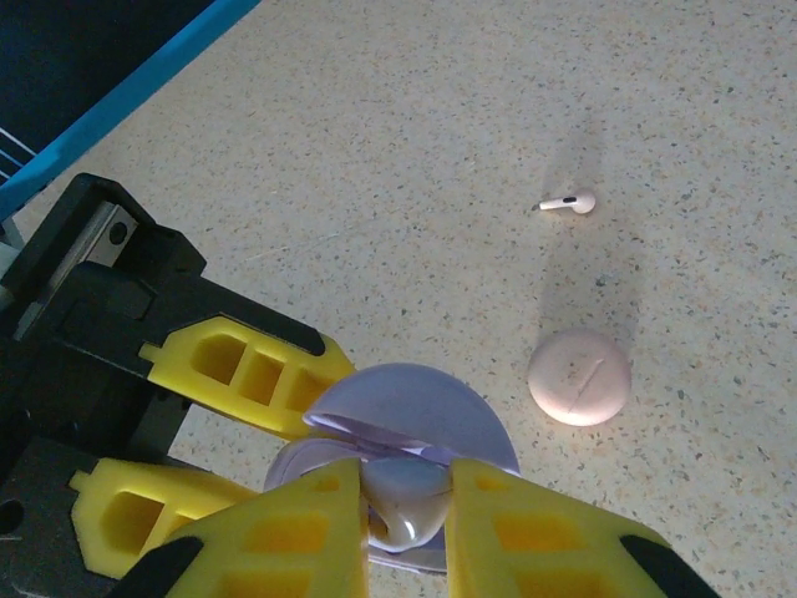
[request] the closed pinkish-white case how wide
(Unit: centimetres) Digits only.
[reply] 4.8
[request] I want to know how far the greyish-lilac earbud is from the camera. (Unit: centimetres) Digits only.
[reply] 8.0
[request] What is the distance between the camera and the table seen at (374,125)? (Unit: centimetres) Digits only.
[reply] 38.0
